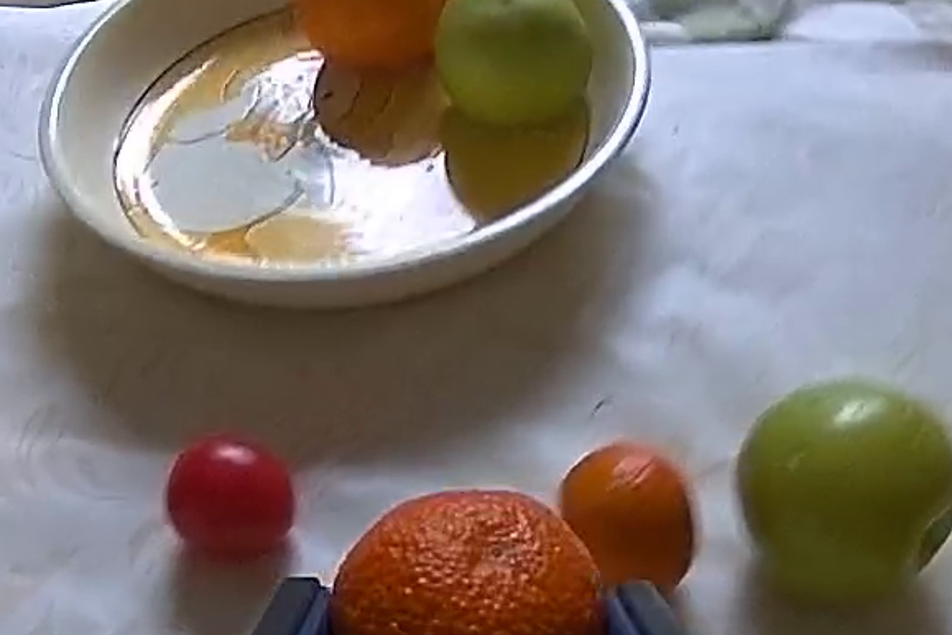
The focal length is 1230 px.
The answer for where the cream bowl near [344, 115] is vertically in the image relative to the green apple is up.
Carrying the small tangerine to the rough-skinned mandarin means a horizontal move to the left in the frame.
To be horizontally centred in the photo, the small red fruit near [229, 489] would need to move right.
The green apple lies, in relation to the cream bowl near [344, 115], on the right side of it in the image.
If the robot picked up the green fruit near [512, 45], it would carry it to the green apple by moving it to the right in the frame.
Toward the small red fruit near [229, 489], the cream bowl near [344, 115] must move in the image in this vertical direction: down.
